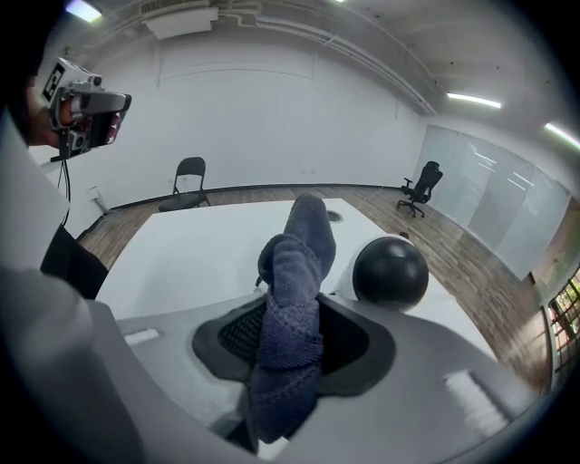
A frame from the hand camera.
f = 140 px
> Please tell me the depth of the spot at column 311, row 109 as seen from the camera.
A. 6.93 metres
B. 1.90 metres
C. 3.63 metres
B.
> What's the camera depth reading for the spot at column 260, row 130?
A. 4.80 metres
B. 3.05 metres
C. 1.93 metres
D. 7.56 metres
C.
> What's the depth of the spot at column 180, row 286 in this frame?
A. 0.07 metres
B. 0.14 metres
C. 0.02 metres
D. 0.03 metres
B.
